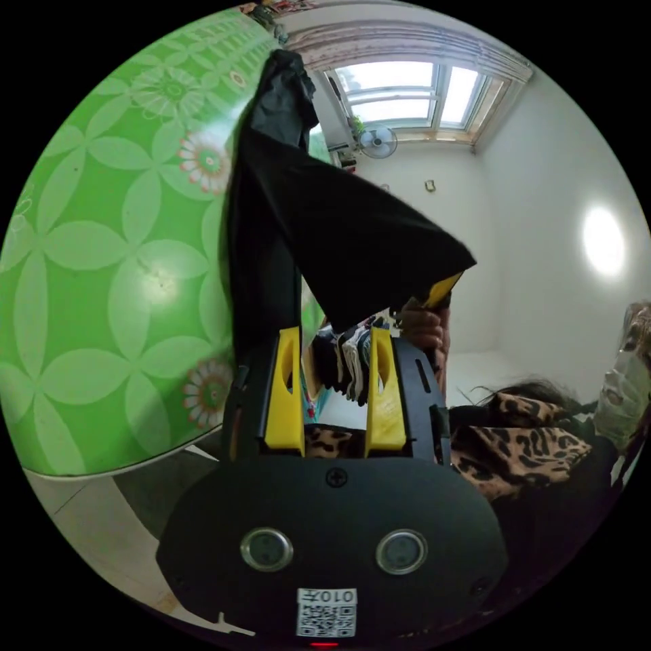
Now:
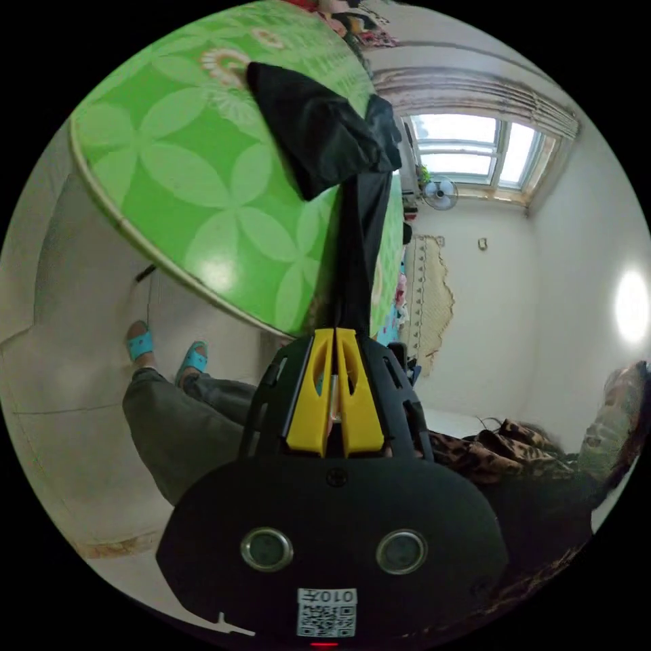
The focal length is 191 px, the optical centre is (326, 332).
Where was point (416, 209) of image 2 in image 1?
[355, 161]
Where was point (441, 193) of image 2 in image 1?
[378, 141]
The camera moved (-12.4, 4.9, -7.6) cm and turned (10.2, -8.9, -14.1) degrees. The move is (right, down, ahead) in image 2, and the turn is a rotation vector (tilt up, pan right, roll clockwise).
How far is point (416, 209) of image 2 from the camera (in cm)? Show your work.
In image 1: (355, 161)
Lens distortion: too large to triangulate
Estimated depth ≈ 288.3 cm
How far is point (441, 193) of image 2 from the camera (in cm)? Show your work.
In image 1: (378, 141)
Lens distortion: too large to triangulate
Estimated depth ≈ 207.4 cm
